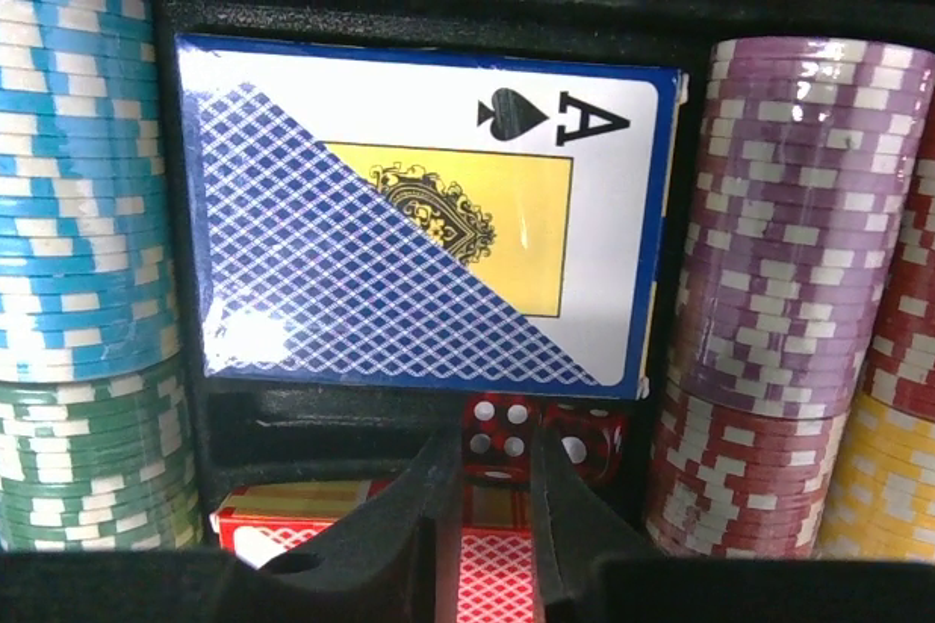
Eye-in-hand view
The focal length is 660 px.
Prompt: What's the spacing between the jaw tips and the red die at x=501, y=415 in cm?
Response: 0.7 cm

